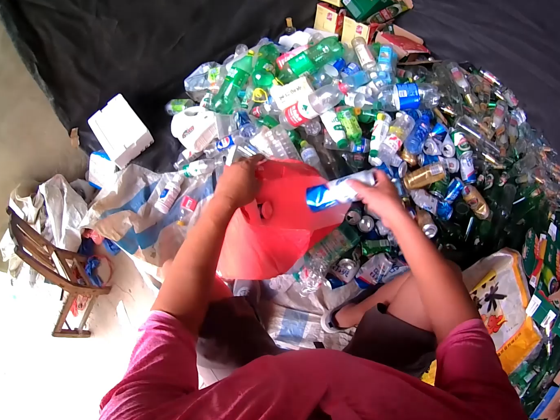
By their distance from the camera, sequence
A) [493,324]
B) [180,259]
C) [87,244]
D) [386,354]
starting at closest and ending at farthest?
1. [180,259]
2. [386,354]
3. [493,324]
4. [87,244]

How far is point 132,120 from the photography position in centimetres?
100.1

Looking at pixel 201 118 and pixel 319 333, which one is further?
pixel 201 118

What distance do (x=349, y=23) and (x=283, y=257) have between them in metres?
1.489

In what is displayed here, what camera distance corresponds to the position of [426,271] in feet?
1.263

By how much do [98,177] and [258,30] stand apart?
1243 mm

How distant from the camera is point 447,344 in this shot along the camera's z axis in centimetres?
29.4

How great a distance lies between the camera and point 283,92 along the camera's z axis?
0.903 meters

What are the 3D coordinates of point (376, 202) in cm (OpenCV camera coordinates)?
(19.1, -1.4, 47.4)

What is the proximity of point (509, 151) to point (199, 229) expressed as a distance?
1264 millimetres

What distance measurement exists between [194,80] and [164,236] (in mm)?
901

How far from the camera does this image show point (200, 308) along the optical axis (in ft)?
1.278

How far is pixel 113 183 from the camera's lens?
3.471 ft

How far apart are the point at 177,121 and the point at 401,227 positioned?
1.080 meters

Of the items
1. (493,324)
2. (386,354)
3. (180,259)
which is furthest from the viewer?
(493,324)

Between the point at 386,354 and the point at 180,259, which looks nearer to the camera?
the point at 180,259

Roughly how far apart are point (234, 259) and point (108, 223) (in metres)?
0.537

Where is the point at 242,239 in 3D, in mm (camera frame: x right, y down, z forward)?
(-114, 90, 755)

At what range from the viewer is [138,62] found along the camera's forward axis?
97.4 cm

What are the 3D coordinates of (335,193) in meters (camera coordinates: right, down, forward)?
(0.124, -0.036, 0.548)

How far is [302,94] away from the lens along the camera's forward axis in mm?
866

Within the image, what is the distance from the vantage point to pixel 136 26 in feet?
2.647
